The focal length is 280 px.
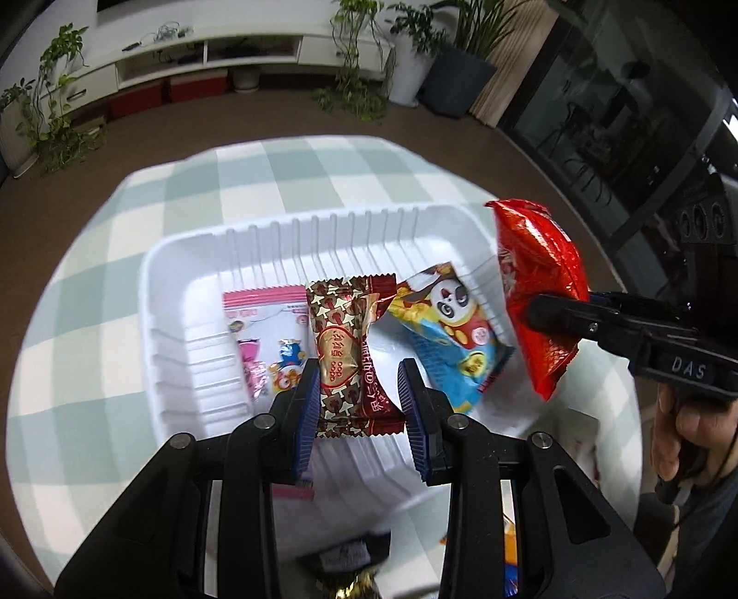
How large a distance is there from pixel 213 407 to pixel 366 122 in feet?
4.841

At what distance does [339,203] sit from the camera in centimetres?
24.2

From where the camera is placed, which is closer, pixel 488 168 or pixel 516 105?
pixel 488 168

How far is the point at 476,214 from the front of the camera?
0.972 feet

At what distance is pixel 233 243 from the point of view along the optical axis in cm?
18.3

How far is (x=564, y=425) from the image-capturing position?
0.619 feet

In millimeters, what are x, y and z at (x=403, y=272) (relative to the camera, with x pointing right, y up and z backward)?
(34, 18, -227)

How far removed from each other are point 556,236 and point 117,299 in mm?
273

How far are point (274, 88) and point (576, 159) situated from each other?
2366mm

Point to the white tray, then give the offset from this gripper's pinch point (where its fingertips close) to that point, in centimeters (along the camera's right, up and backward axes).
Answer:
(193, 258), offset (-11.6, 6.0, -4.2)

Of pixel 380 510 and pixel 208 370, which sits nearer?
pixel 380 510

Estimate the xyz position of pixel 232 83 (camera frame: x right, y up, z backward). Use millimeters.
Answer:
(-712, 1165, -1132)

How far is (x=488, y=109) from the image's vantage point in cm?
173.7

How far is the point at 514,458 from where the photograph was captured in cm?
6.2

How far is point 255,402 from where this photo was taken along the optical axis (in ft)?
0.419

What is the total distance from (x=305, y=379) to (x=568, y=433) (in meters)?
0.242

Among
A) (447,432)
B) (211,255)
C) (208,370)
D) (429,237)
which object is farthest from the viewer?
(429,237)

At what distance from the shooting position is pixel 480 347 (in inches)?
6.85
